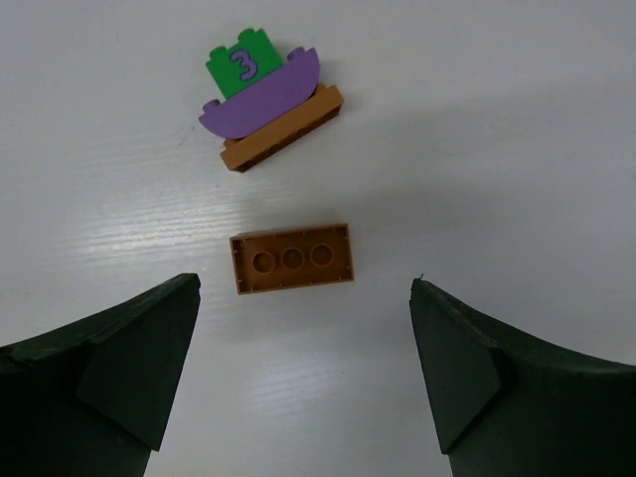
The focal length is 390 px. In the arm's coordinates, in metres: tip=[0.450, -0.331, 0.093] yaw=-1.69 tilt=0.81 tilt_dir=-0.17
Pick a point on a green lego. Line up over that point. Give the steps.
Green lego: pixel (239, 65)
Going straight down, the gripper lands at: (301, 262)
Gap right in the picture: about -0.030 m
Gap up in the picture: about 0.095 m
Picture right, in the arm's axes = (cos(yaw), sin(yaw)) = (cos(-1.69), sin(-1.69)) = (-0.119, -0.993)
Picture up, in the arm's axes = (-sin(yaw), cos(yaw)) = (0.993, -0.119)
Move = gap right * picture right + gap up * picture up = -0.030 * (-0.119, -0.993) + 0.095 * (0.993, -0.119) = (0.098, 0.018) m
New position = tip + move = (0.450, -0.331) + (0.098, 0.018) = (0.548, -0.313) m
Length of the move = sqrt(0.098^2 + 0.018^2) = 0.100 m
Lined up before moving (within 0.02 m)? 0.100 >= 0.02, so no
